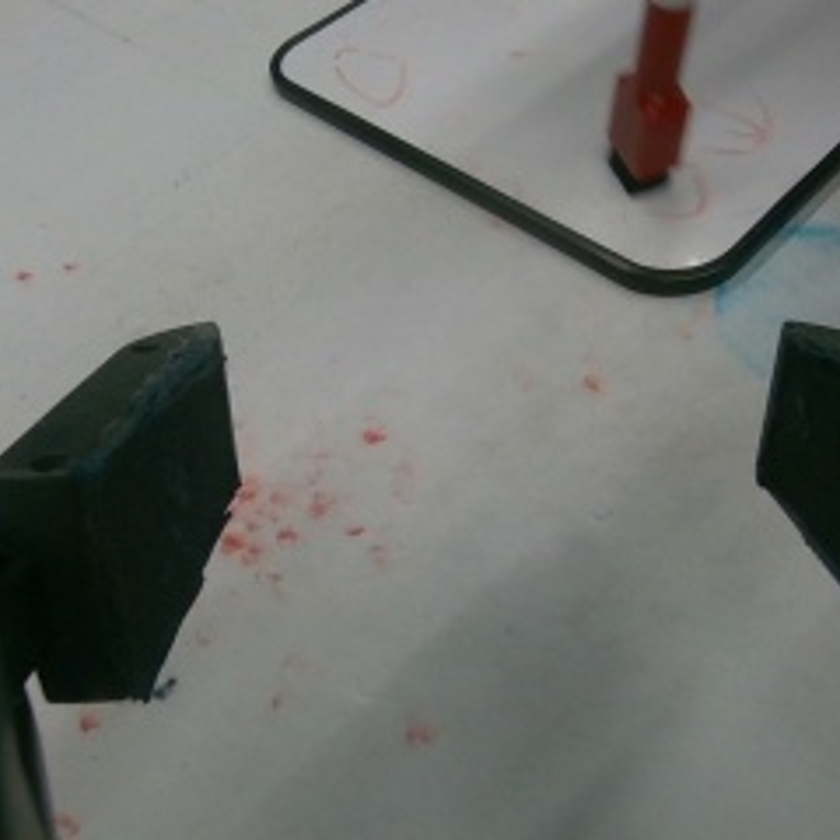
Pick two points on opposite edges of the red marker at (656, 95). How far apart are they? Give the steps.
Actual span ≈ 1.4 cm
Endpoints: (618, 94), (685, 97)
Span in the image = √((685 − 618)² + (97 − 94)²) = 67 px
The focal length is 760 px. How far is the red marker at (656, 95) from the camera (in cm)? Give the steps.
Depth = focal length × actual span ÷ span in the image = 760 × 1.4 ÷ 67 = 15.9 cm
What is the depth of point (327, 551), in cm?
14.1
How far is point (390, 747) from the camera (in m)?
0.12
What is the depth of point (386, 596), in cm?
13.4
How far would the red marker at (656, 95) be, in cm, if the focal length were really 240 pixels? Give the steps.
Depth = focal length × actual span ÷ span in the image = 240 × 1.4 ÷ 67 = 5.0 cm
